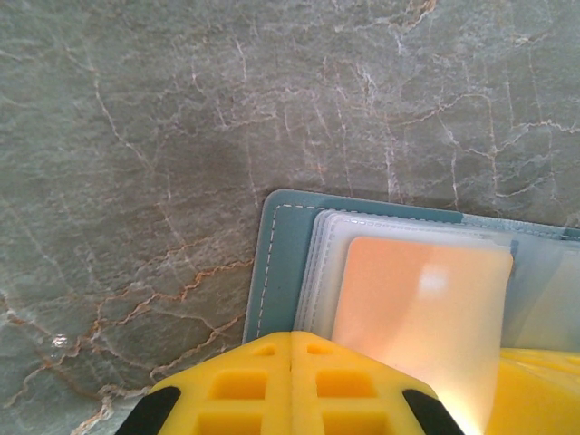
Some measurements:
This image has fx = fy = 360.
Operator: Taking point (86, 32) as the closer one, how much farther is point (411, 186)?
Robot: 0.029 m.
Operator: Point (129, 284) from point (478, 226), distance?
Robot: 0.099 m.
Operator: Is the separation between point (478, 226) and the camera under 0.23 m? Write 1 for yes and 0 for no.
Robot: 1
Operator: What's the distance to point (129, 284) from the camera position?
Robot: 0.083 m.
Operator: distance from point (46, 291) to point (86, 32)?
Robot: 0.055 m.
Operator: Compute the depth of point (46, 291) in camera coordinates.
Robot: 0.078 m.
